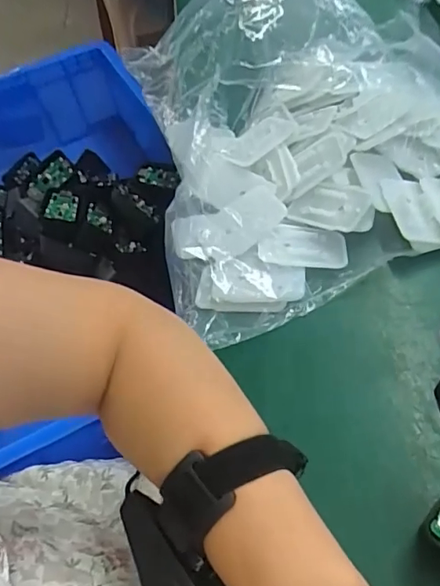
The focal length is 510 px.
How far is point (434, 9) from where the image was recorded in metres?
0.536

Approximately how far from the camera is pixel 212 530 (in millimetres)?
232

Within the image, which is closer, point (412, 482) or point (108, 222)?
point (412, 482)

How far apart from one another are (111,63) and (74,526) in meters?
0.670

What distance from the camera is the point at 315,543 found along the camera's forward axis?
0.743 feet

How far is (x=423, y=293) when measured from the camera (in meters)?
0.357

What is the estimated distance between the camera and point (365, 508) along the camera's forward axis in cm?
27.2

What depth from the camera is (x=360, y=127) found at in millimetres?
424

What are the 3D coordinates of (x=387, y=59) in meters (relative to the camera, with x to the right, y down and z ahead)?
(0.142, -0.194, 0.429)

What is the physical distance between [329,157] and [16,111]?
24.73 inches

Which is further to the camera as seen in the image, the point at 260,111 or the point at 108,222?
the point at 108,222

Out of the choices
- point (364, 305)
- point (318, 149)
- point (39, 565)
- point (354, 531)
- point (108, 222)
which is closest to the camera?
point (354, 531)

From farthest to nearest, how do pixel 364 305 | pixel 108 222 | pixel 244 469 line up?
1. pixel 108 222
2. pixel 364 305
3. pixel 244 469

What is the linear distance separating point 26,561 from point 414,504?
0.775ft

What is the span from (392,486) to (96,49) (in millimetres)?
745

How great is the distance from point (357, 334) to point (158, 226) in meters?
0.318

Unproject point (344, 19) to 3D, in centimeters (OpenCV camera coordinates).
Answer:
(10.7, -22.8, 43.6)

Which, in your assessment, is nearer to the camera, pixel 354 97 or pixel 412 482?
pixel 412 482

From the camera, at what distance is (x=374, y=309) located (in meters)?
0.355

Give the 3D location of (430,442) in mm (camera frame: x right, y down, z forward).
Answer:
(129, 92, 291)

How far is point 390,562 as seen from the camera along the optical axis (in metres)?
0.257

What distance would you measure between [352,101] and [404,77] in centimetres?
4.4

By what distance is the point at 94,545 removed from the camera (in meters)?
0.351
